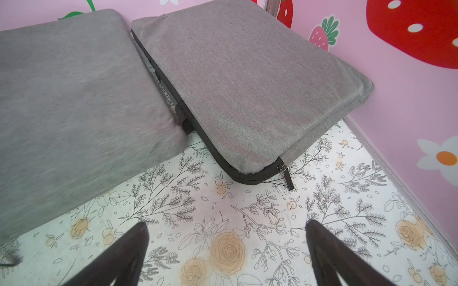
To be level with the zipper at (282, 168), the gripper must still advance 113 millimeters.
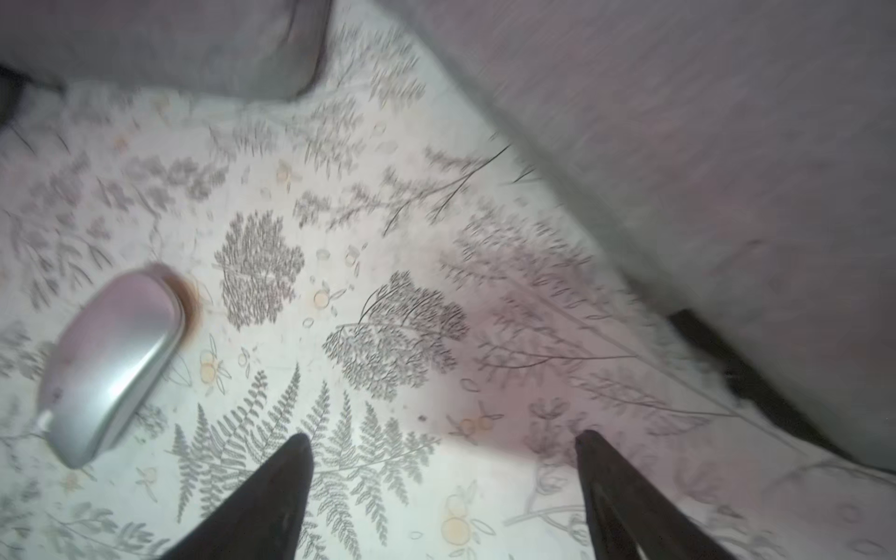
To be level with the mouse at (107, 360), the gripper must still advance 67 millimeters.
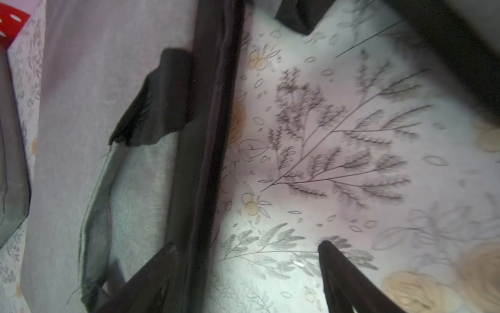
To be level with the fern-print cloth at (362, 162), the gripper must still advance 35 millimeters.
